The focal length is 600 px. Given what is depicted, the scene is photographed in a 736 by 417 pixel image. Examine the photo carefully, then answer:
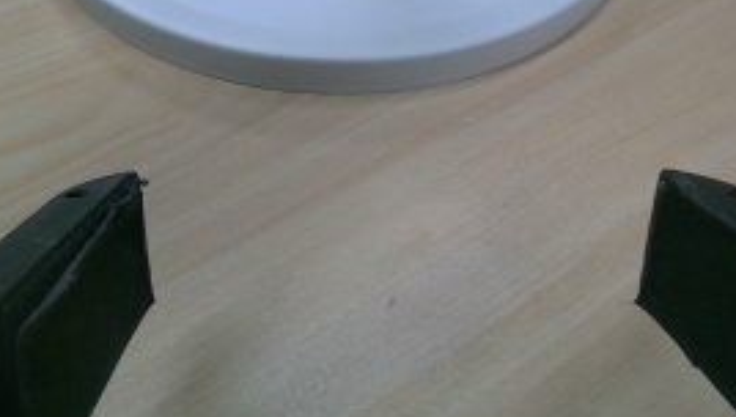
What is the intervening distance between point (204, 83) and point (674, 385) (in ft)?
0.44

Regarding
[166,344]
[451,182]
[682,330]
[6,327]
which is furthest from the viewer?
[451,182]

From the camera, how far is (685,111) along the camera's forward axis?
0.543ft

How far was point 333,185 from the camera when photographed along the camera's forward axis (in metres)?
0.15

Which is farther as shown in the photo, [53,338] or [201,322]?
[201,322]

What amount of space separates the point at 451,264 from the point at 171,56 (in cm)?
9.4

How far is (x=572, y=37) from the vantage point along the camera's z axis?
6.96 inches

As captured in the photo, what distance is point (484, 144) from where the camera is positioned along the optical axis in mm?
156

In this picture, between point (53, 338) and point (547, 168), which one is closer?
point (53, 338)

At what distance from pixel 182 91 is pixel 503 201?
8.9cm

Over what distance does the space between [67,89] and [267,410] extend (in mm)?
102

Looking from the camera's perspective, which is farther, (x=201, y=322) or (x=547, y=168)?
(x=547, y=168)

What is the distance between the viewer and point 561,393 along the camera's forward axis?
12.8cm

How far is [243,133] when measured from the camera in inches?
6.05

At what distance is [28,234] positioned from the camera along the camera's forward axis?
72mm

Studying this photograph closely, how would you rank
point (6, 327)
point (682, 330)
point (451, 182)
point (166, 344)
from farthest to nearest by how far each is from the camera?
point (451, 182), point (166, 344), point (682, 330), point (6, 327)

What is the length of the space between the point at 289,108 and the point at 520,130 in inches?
2.43

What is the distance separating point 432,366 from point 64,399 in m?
0.08

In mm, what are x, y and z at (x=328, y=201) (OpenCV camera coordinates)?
(-10, -2, 146)

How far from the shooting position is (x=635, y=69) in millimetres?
172

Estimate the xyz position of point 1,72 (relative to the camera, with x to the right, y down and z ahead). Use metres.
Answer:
(-0.102, -0.038, 0.158)

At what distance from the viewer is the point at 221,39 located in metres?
0.15

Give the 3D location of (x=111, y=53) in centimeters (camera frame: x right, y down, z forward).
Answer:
(-7.3, -4.4, 16.3)
